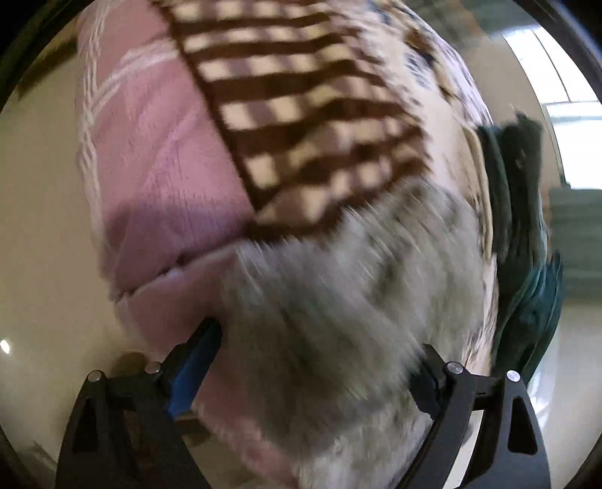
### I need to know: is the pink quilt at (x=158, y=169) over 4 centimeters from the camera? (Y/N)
Y.

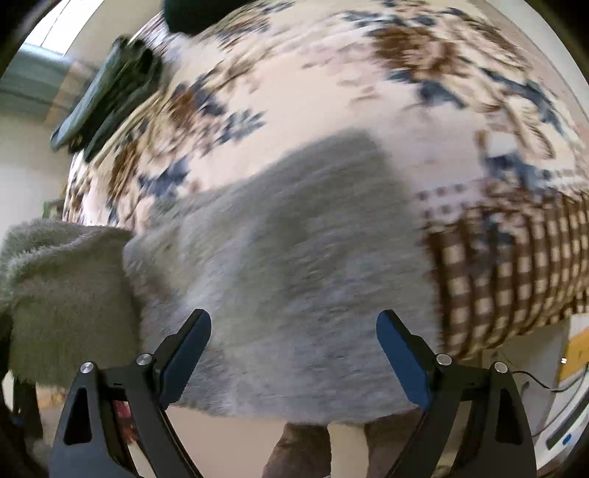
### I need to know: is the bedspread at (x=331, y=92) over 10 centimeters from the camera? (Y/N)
Y.

